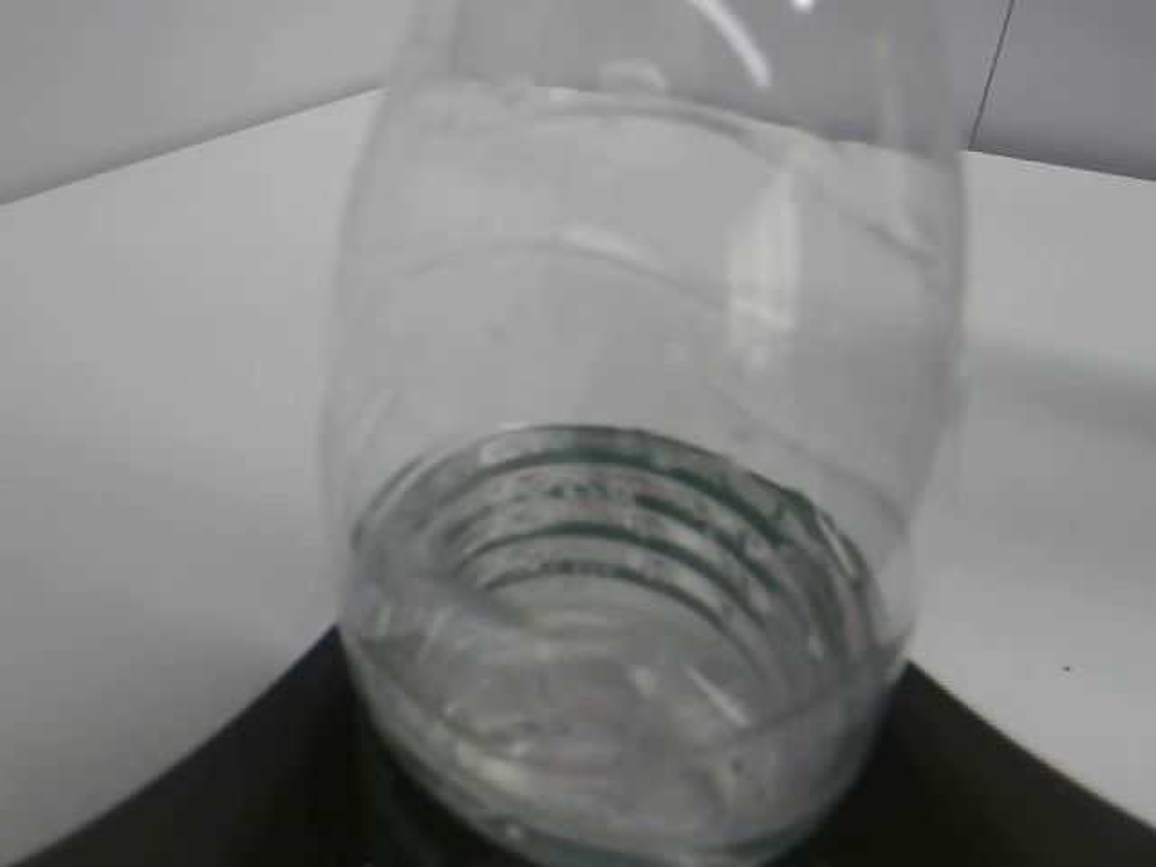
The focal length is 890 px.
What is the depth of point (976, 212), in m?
0.430
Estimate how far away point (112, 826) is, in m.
0.072
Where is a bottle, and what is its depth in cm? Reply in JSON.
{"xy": [647, 298], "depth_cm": 32.7}
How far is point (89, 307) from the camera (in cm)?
30.8
